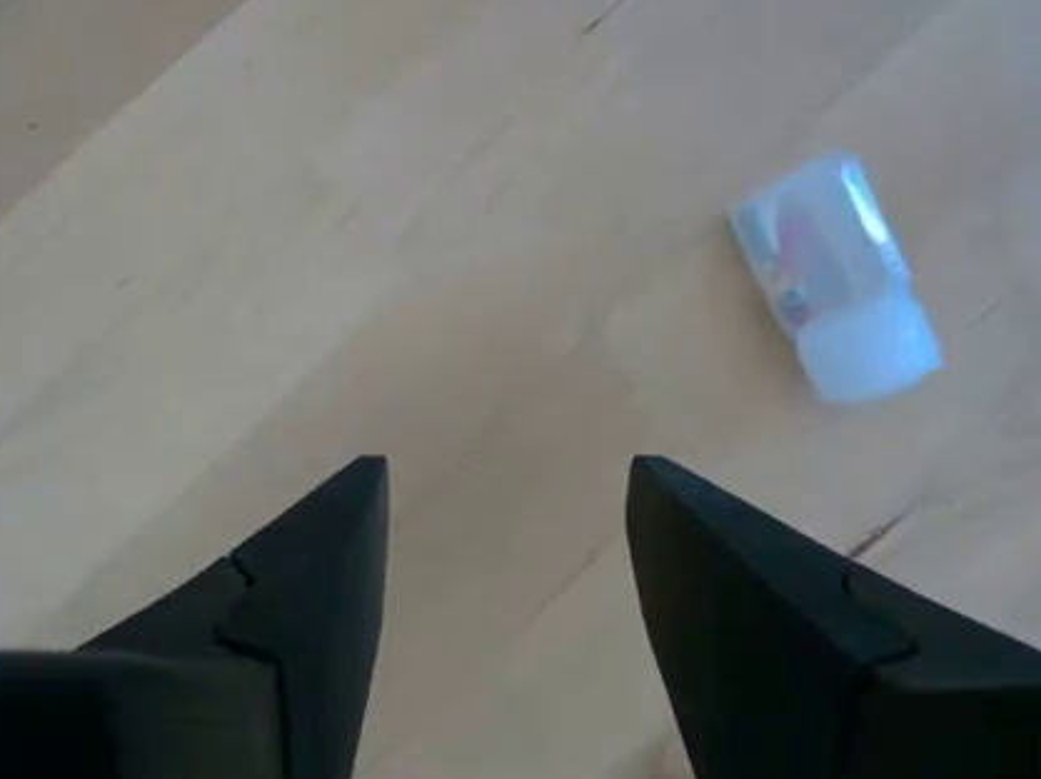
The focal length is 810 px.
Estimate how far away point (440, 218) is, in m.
0.239
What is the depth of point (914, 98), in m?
0.245
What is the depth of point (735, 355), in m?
0.240
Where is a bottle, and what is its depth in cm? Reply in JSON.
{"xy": [832, 283], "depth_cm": 24.1}
